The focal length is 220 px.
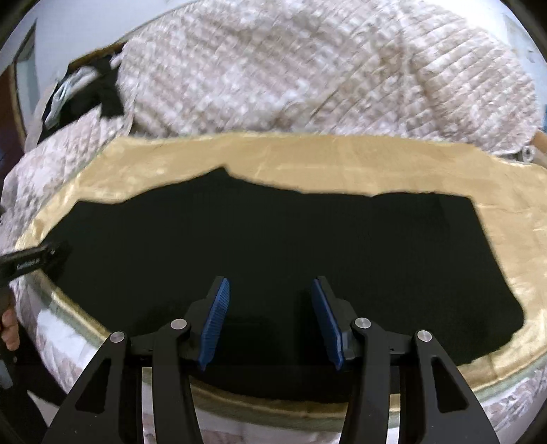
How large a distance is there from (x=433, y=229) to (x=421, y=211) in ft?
0.086

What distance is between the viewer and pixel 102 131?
439 mm

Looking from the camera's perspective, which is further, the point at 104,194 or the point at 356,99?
the point at 356,99

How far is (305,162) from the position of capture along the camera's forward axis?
311 millimetres

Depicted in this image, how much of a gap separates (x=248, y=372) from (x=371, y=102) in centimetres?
54.5

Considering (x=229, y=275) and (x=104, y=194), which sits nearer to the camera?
(x=229, y=275)

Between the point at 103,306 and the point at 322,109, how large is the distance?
52.5 cm

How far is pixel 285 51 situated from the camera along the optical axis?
38.3 cm

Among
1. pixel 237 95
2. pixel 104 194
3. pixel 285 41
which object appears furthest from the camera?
pixel 237 95

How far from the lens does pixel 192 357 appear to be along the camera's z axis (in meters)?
0.062

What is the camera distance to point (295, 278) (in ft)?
0.477

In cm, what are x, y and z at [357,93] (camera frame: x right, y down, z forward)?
(19.4, -29.7, 40.8)

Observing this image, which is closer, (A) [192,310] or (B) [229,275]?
(A) [192,310]

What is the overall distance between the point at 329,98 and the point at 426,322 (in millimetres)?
468

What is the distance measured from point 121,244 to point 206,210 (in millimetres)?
105

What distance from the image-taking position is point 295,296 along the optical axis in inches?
5.27

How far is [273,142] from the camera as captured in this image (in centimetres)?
40.1

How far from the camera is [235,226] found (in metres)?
0.195

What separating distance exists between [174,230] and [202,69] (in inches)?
19.22

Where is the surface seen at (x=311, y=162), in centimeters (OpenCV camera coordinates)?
(5.7, -8.9, 31.1)

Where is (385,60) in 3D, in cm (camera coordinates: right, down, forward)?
(25.0, -35.9, 32.9)

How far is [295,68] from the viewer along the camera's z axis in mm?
398

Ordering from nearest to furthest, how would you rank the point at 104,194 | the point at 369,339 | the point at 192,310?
the point at 369,339 → the point at 192,310 → the point at 104,194
